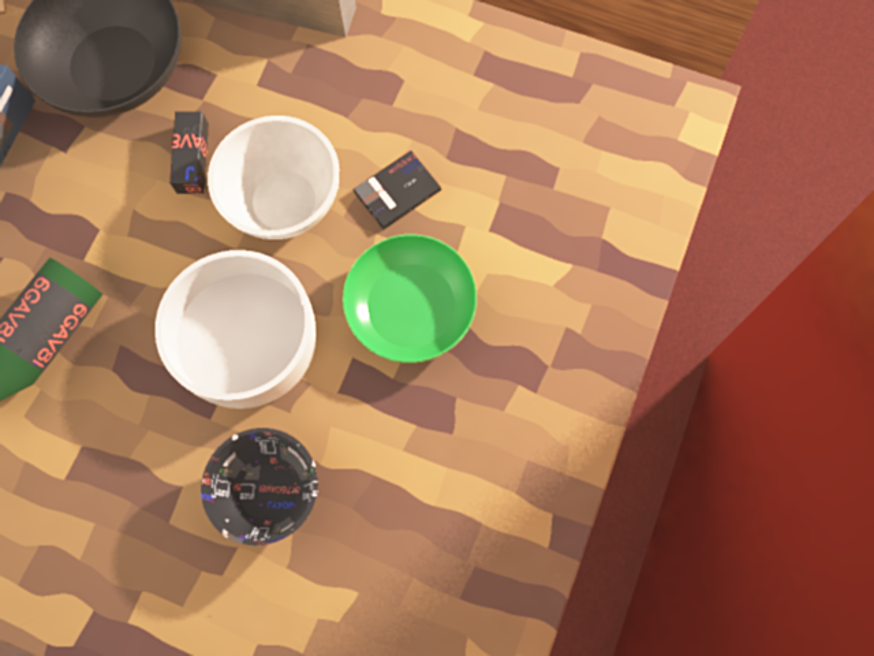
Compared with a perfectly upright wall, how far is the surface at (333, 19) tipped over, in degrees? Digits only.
0
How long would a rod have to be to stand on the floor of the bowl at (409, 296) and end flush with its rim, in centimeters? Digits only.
2
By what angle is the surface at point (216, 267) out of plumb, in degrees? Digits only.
2
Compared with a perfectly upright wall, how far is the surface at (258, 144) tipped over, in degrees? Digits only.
23
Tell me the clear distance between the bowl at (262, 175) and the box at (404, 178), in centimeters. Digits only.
2
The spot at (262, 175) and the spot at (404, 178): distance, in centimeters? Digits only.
13
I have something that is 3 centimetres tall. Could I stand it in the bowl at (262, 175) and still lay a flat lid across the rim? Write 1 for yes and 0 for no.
1
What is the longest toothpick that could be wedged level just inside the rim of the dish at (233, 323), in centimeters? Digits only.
12
